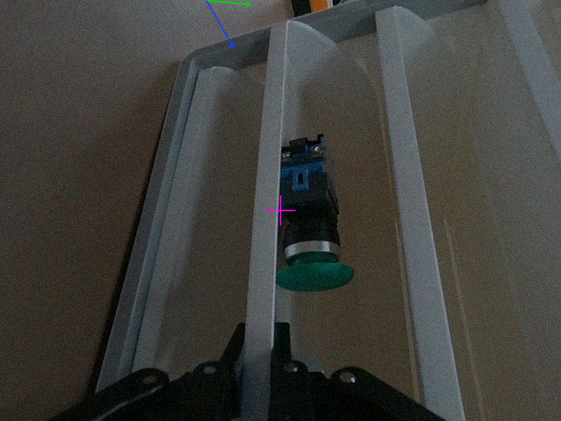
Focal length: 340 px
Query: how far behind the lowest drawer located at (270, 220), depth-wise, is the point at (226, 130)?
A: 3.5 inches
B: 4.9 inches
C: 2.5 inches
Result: A
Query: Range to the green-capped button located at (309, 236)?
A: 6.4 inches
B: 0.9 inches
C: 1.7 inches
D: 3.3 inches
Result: A
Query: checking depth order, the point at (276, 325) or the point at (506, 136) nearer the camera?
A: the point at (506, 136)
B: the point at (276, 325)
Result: B
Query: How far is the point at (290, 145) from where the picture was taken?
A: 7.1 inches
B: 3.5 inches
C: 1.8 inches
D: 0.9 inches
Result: A
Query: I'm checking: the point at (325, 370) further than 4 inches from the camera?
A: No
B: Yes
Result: B
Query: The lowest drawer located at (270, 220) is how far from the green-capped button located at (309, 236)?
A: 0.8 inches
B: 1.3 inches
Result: A
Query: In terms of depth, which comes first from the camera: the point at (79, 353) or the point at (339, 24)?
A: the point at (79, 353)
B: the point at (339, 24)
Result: A
